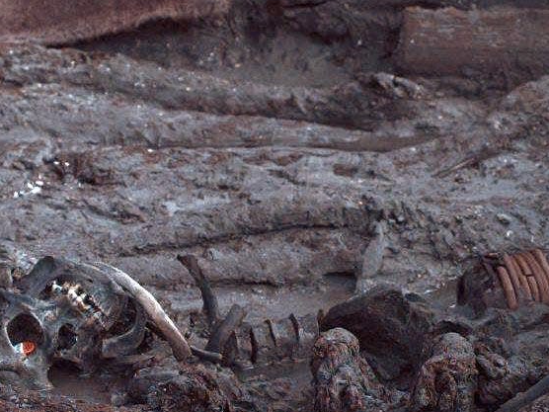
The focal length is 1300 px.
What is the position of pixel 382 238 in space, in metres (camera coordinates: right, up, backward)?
(0.36, -0.11, -4.26)

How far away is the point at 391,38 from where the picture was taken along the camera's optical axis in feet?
17.3

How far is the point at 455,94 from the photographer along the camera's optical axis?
5.08 m

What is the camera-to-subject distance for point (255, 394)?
3.36m

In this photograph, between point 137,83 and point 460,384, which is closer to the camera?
point 460,384

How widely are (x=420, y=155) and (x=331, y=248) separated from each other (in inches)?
26.3

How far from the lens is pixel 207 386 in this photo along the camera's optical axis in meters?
3.17

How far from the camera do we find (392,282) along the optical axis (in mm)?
4154

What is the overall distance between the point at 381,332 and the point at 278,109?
65.2 inches

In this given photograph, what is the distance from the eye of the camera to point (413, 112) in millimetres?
4951

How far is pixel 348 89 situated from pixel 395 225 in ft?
2.87

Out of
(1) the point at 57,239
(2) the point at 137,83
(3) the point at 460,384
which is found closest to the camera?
(3) the point at 460,384

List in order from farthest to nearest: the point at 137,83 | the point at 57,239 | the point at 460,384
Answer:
the point at 137,83
the point at 57,239
the point at 460,384

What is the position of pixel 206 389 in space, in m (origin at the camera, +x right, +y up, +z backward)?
(-0.16, -0.44, -3.14)

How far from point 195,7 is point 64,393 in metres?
2.17

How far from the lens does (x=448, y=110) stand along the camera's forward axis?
497 centimetres

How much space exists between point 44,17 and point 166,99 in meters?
0.65

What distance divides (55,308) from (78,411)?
25.4 inches

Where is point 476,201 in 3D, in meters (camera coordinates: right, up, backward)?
(0.70, 0.02, -4.50)

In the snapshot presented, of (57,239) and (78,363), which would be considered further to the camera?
(57,239)

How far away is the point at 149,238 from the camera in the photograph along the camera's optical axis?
13.9 ft

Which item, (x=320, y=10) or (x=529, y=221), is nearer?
(x=529, y=221)

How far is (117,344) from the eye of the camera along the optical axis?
11.6ft
